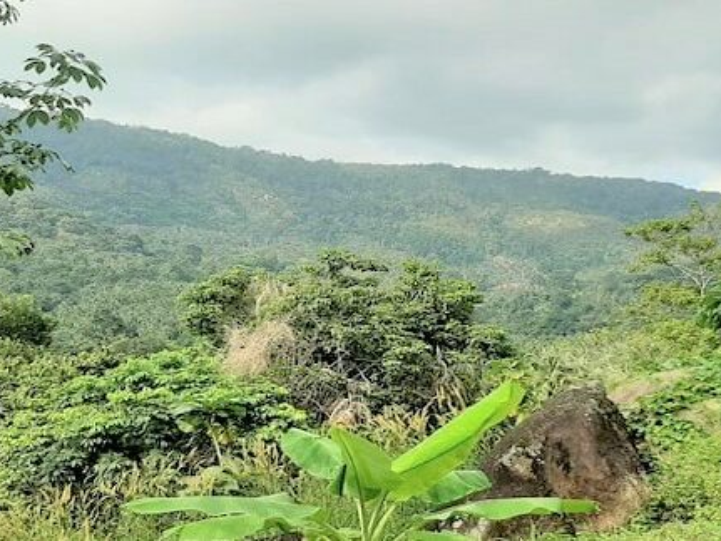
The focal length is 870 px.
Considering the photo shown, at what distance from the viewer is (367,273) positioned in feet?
29.3

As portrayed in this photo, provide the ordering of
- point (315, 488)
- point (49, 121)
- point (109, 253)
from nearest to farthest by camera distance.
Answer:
point (49, 121), point (315, 488), point (109, 253)

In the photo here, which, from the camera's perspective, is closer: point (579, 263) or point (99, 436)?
point (99, 436)

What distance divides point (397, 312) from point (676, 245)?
40.1 ft

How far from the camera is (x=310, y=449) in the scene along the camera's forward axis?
2.83 m

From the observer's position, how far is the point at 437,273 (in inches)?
341

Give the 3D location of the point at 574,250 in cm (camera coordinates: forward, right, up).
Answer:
(7920, 1957, 183)

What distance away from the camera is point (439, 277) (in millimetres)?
8662

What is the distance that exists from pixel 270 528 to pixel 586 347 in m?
5.94

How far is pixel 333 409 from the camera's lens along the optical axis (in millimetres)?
7395

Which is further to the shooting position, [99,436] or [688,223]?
[688,223]

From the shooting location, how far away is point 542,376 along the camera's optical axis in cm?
639

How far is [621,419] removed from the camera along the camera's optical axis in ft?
15.4

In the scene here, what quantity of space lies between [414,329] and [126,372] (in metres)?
2.96

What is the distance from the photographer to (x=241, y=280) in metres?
9.60

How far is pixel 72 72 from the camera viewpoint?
11.9ft

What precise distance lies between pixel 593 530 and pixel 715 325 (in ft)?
8.02

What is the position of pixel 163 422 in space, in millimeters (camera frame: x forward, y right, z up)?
(5861, -1314, -1016)

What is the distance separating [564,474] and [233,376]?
3185mm

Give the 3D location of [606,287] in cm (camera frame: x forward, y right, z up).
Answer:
(4518, 1283, -87)

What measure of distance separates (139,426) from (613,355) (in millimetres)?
4067

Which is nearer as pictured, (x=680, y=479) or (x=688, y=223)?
(x=680, y=479)

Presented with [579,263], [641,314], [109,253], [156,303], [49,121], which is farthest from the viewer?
[579,263]
